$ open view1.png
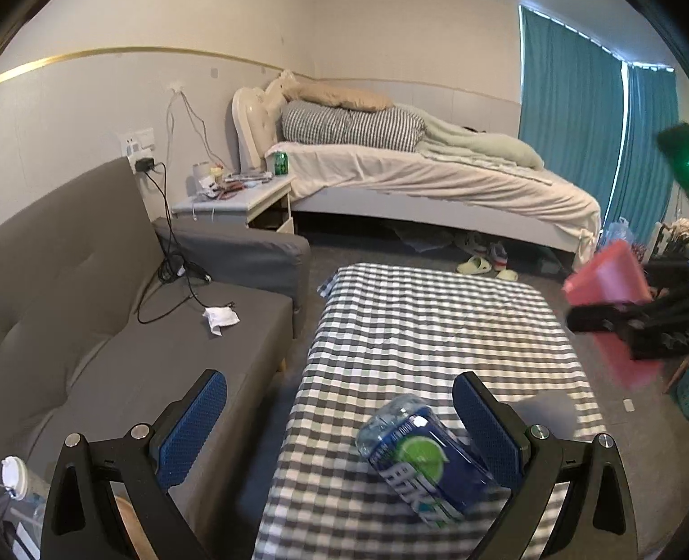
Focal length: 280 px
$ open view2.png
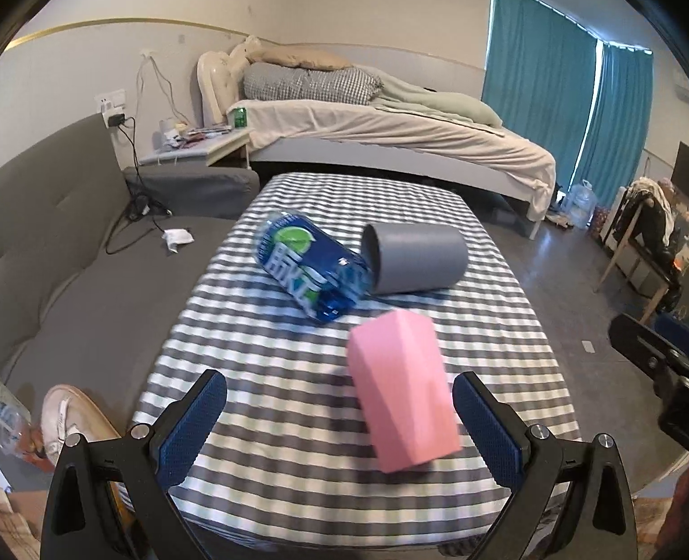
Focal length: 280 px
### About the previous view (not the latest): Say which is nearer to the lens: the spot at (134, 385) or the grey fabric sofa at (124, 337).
The spot at (134, 385)

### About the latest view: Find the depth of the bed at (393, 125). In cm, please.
128.2 cm

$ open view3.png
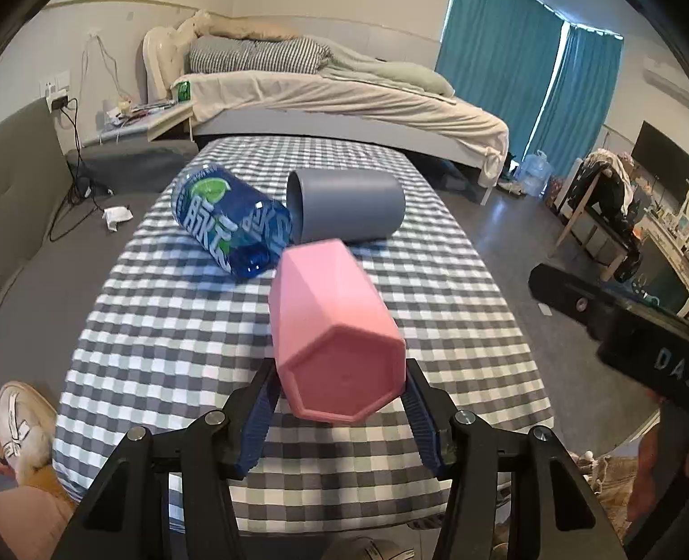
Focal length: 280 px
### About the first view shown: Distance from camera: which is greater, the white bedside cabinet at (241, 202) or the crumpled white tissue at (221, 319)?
The white bedside cabinet

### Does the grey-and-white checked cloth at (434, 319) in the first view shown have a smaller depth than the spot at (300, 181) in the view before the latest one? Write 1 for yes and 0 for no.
1

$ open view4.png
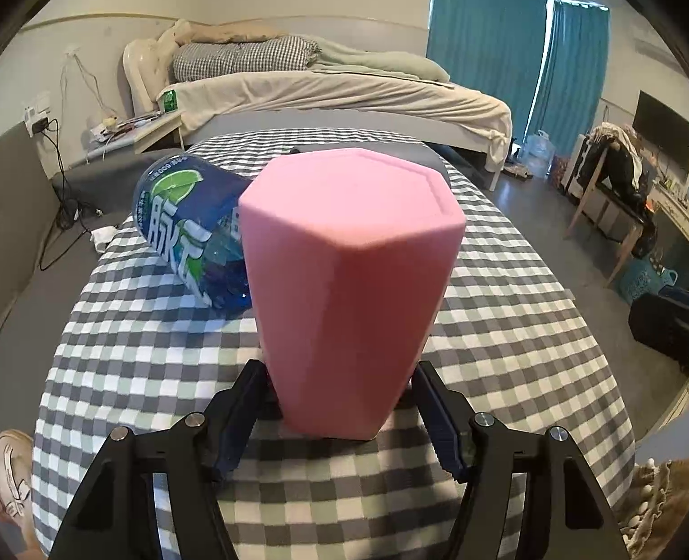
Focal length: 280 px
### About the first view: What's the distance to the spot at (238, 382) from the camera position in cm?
51.1 cm

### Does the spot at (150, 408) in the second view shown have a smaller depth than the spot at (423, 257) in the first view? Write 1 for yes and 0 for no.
1

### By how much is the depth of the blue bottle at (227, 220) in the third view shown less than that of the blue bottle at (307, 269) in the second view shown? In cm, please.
4.1 cm

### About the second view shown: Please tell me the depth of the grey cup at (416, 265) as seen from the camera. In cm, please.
25.2 cm

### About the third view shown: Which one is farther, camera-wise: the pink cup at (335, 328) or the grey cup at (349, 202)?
The grey cup

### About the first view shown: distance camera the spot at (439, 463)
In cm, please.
15.7 cm

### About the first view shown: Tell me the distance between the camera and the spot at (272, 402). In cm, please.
78.0 cm

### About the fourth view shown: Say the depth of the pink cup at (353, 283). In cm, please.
5.1 cm

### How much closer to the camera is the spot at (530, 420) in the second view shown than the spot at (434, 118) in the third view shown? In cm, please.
109.3 cm

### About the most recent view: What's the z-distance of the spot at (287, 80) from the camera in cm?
107.3 cm

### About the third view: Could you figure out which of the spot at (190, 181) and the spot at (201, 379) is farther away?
The spot at (190, 181)

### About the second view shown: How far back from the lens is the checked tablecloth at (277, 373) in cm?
20.4 cm

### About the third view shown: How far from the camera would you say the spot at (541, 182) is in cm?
211.1 cm

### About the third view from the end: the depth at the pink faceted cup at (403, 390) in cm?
14.5 cm

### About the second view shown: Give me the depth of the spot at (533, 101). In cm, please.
204.0 cm

